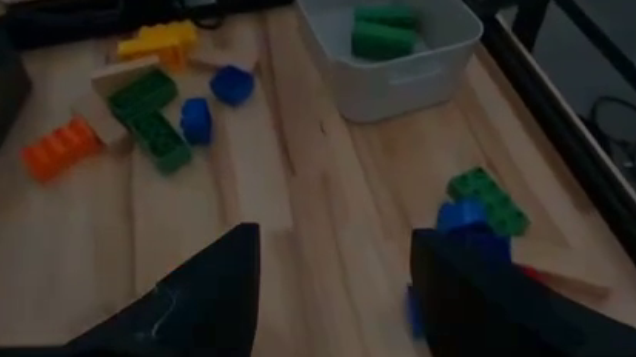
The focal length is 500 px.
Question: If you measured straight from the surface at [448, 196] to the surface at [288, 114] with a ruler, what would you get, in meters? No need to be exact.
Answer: Around 0.17 m, point to point.

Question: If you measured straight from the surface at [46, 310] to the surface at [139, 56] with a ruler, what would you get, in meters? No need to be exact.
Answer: Around 0.27 m, point to point.

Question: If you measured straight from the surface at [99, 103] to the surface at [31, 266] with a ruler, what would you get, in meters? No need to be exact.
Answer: Around 0.18 m, point to point.

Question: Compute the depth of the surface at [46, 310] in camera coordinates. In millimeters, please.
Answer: I'd estimate 382 mm.

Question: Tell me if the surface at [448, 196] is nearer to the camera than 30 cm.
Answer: No.

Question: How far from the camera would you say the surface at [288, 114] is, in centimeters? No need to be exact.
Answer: Depth: 50 cm.

